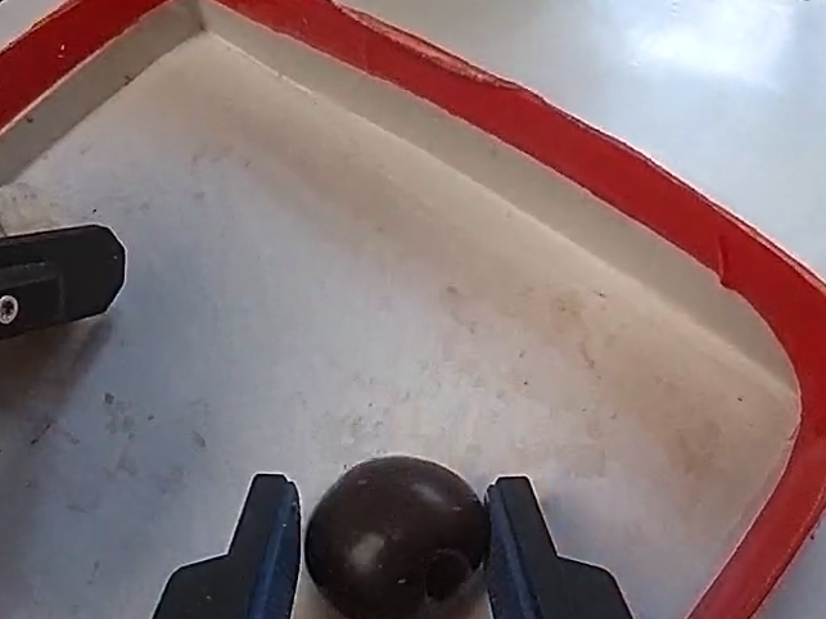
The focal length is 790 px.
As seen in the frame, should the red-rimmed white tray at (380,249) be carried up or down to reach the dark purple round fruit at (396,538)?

down

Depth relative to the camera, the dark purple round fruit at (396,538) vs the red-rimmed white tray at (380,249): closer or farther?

closer

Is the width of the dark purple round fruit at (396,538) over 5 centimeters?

No

